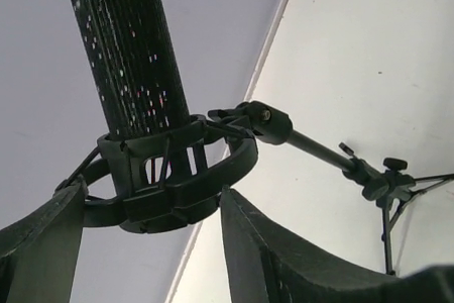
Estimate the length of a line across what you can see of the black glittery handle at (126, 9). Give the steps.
True size ≈ 3.5 cm
Endpoints: (78, 23), (160, 0)
Apparent size = sqrt((160 - 78)^2 + (23 - 0)^2) = 85 px
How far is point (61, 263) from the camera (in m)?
0.116
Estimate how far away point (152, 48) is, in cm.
16.0
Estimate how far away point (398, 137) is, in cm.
47.6
